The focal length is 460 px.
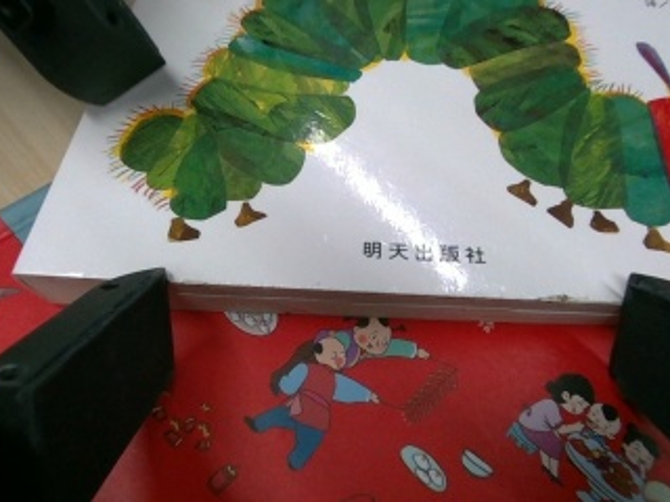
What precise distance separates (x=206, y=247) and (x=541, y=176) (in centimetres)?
6.8

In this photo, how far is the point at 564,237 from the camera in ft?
0.280

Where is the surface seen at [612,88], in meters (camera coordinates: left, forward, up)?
(-0.064, 0.104, 0.038)

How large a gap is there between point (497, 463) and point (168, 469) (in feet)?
0.203

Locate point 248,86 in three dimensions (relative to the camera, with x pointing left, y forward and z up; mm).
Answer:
(20, 104, 37)

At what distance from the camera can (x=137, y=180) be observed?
92mm

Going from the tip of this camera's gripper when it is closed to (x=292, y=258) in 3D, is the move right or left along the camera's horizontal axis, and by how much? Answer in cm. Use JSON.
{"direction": "left", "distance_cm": 1.9}

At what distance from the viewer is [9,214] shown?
0.118m

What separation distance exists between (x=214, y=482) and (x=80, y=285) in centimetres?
4.4

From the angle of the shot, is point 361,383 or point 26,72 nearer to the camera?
point 361,383

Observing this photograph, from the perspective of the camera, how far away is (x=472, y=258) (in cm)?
8.3

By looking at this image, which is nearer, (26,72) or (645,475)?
(645,475)

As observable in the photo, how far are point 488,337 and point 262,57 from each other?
0.083 m

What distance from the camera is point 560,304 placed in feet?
0.264

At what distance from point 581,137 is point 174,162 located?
0.284 feet

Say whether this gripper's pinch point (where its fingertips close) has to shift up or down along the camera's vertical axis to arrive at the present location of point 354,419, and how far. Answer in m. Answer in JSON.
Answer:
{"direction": "down", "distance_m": 0.027}

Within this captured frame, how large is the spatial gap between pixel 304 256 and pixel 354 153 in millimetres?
26

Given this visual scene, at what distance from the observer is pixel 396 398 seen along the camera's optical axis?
0.092m

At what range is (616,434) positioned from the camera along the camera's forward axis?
0.087 m

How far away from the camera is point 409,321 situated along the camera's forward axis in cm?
10.0

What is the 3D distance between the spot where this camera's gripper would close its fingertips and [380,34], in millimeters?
61

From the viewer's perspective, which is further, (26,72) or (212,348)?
(26,72)

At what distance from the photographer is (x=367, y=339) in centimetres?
9.8

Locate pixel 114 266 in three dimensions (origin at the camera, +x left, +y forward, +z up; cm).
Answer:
(4.0, 8.3, -0.3)

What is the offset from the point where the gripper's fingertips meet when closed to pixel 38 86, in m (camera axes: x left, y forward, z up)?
(0.115, 0.049, 0.064)
